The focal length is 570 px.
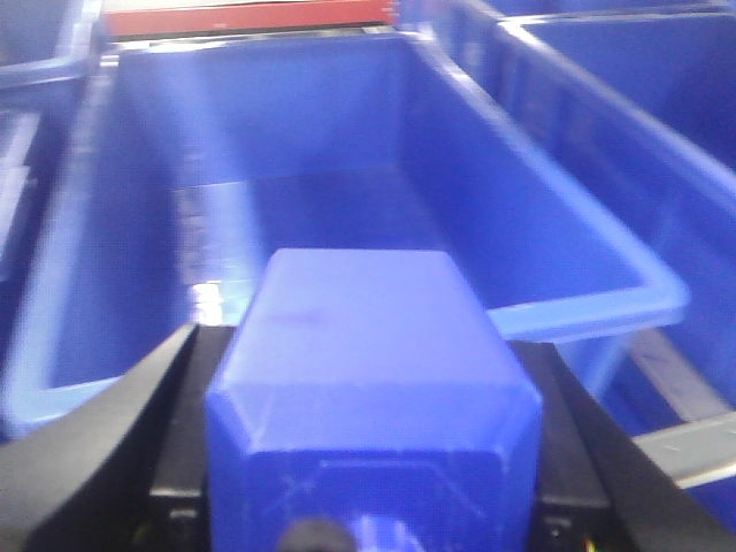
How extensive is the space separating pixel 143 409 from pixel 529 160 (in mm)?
397

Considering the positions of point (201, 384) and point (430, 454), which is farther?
point (201, 384)

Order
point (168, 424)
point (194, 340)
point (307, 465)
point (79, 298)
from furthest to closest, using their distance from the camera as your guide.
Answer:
point (79, 298)
point (194, 340)
point (168, 424)
point (307, 465)

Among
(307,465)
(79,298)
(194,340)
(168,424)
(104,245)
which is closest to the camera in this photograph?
(307,465)

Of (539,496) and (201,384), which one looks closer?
(539,496)

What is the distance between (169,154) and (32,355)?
16.94 inches

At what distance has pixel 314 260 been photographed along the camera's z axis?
0.12m

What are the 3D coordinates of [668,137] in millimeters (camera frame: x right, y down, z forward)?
(250, -91, 458)

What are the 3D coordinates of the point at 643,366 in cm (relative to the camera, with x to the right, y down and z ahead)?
(23.9, 9.5, 47.7)

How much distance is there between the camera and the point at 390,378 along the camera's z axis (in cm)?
7.7

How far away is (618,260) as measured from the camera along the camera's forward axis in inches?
13.90

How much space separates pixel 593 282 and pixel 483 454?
34.1 centimetres

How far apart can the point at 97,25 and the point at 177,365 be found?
0.65 metres

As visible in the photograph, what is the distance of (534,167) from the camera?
1.398 ft

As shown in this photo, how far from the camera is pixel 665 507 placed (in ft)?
0.23

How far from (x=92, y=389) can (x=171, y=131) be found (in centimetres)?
45.0

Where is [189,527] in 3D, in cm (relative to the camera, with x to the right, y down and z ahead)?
(-2.2, 3.7, 7.7)

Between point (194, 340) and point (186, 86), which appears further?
point (186, 86)

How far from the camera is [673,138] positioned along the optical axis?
0.46 metres

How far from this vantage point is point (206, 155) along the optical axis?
0.68 meters

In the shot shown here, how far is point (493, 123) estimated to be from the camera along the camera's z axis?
483mm

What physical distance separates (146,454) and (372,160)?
2.219ft

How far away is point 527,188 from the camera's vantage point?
0.44 metres
